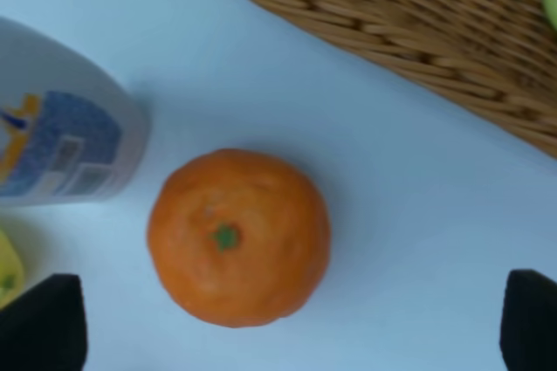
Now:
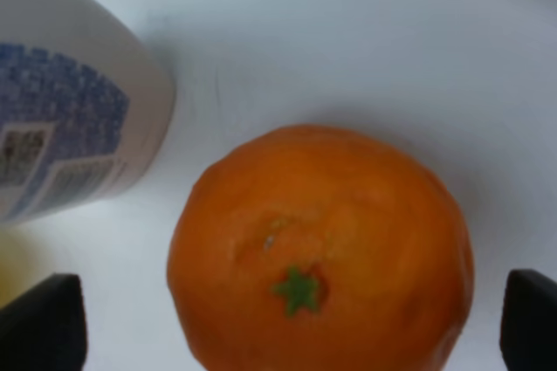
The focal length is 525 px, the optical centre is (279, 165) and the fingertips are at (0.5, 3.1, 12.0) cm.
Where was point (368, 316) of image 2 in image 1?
[264, 250]
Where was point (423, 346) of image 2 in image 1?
[296, 267]
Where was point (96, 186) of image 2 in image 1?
[98, 186]
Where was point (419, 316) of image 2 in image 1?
[293, 250]
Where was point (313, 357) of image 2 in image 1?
[233, 275]
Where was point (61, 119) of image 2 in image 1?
[87, 137]
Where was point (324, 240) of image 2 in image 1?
[240, 208]
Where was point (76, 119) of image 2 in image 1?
[94, 138]
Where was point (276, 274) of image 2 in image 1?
[212, 228]
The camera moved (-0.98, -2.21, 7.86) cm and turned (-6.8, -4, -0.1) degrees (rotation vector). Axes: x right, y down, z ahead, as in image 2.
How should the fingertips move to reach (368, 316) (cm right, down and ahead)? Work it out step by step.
In image 1: (264, 250)
Lens distortion: small
Without the rotation = (264, 250) rotated by (6.8, 4, 0.1) degrees = (301, 187)
Shift in y = 187 - 316 = -129 px
Pixels from centre = 187 - 165 = 22 px
Depth = (focal length × move down - pixels from centre × move ahead) / shift = (525 × (-2.21) - 22 × 7.86) / (-129) = (-1160.25 - 172.92) / (-129) = -1333.17 / (-129) = 10.3 cm
Right of the camera = (x - centre x) × depth / focal length = (368 - 279) × 10.3 / 525 = 1.7 cm
Down from the camera = (y - centre y) × depth / focal length = (316 - 165) × 10.3 / 525 = 3.0 cm
Offset = (right, down, depth) - fingertips = (1.7, 3.0, 10.3) - (0.5, 3.1, 12.0) = (1.2, -0.1, -1.7) cm
Between the fingers? yes
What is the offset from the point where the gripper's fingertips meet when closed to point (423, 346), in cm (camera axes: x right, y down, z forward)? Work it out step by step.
In image 1: (296, 267)
Lens distortion: small
Without the rotation = (296, 267) rotated by (6.8, 4, 0.1) degrees = (332, 204)
Shift in y = 204 - 346 = -142 px
Pixels from centre = 204 - 165 = 39 px
Depth = (focal length × move down - pixels from centre × move ahead) / shift = (525 × (-2.21) - 39 × 7.86) / (-142) = (-1160.25 - 306.54) / (-142) = -1466.79 / (-142) = 10.3 cm
Right of the camera = (x - centre x) × depth / focal length = (423 - 279) × 10.3 / 525 = 2.8 cm
Down from the camera = (y - centre y) × depth / focal length = (346 - 165) × 10.3 / 525 = 3.6 cm
Offset = (right, down, depth) - fingertips = (2.8, 3.6, 10.3) - (0.5, 3.1, 12.0) = (2.3, 0.5, -1.7) cm
Between the fingers? maybe
